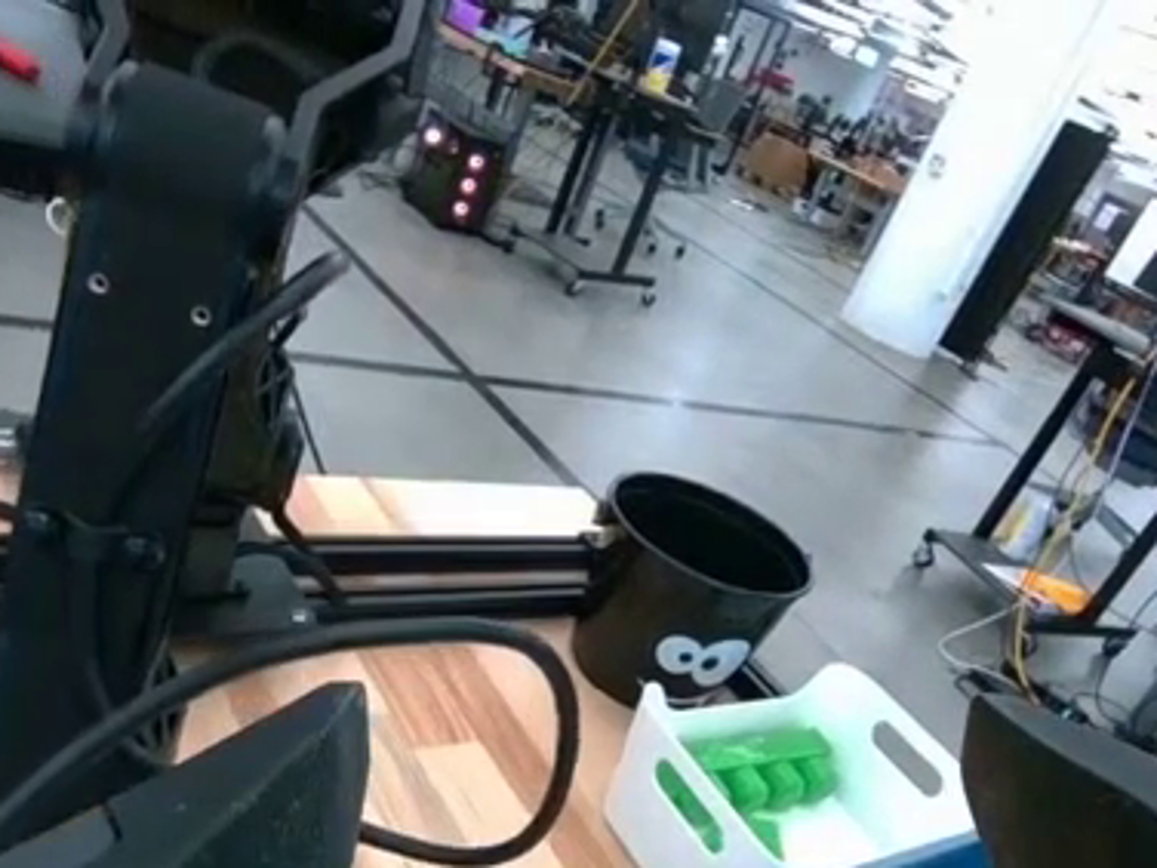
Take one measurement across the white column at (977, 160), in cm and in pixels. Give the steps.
Actual span ~ 52.4 cm
Endpoints: (935, 138), (1022, 184)
Span in the image = sqrt((1022 - 935)**2 + (184 - 138)**2) = 98 px
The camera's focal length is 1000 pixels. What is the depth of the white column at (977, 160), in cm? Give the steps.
Distance from the camera = focal length * actual span / span in the image = 1000 * 52.4 / 98 = 534.7 cm
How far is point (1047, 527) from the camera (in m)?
3.76
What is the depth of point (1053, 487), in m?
3.75
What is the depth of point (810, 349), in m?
5.88
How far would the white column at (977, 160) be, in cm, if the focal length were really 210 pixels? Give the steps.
Distance from the camera = focal length * actual span / span in the image = 210 * 52.4 / 98 = 112.3 cm
